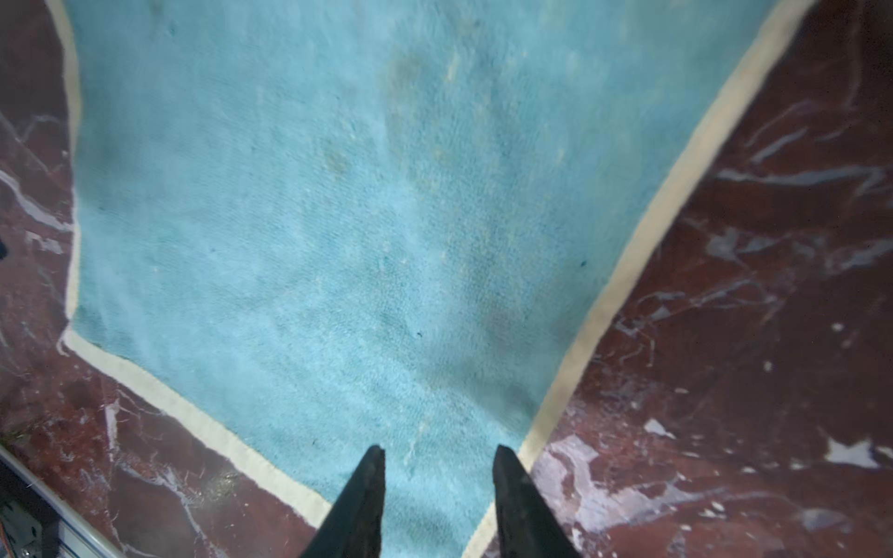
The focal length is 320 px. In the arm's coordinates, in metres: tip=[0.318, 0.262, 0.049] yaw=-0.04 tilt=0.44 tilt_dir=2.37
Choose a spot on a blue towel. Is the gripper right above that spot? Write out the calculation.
Blue towel: pixel (367, 182)
Going straight down, the gripper lands at: (459, 400)
Offset right in the image ≈ -0.034 m
Offset up in the image ≈ 0.080 m
Image right, in the arm's axes = (cos(yaw), sin(yaw)) = (cos(-0.04), sin(-0.04)) = (0.999, -0.040)
Image up, in the arm's axes = (-sin(yaw), cos(yaw)) = (0.040, 0.999)
Move = offset right × image right + offset up × image up = -0.034 × (0.999, -0.040) + 0.080 × (0.040, 0.999) = (-0.031, 0.081) m
Target = tip + move = (0.318, 0.262) + (-0.031, 0.081) = (0.287, 0.343) m
Distance to move = √((-0.031)² + 0.081²) = 0.087 m
Lined up (within 0.02 m)? 0.087 ≥ 0.02, so no
